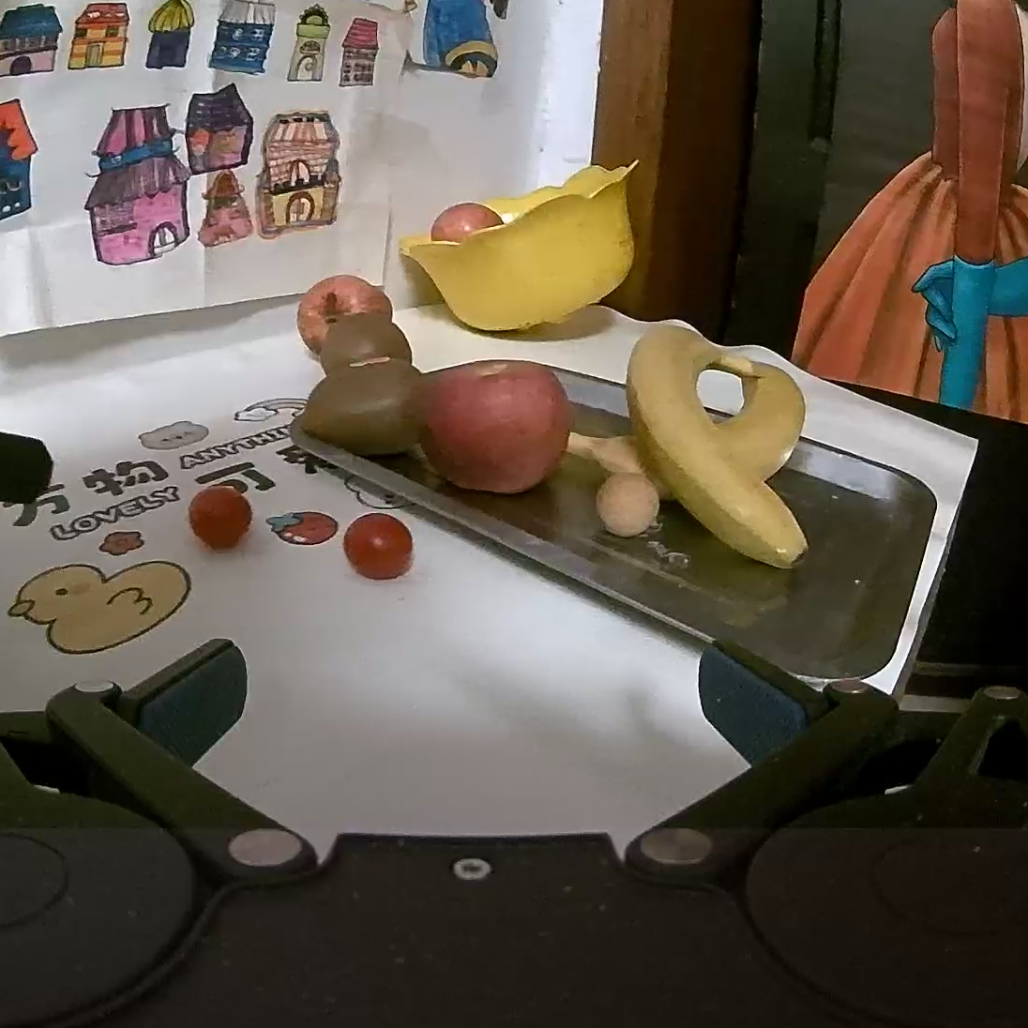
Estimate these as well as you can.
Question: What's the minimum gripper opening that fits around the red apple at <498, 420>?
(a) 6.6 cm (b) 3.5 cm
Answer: a

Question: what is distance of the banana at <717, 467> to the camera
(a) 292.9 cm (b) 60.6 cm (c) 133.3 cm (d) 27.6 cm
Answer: d

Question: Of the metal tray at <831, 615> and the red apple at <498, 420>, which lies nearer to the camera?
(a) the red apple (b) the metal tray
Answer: b

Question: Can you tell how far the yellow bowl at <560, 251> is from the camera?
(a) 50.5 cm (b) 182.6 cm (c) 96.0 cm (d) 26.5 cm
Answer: a

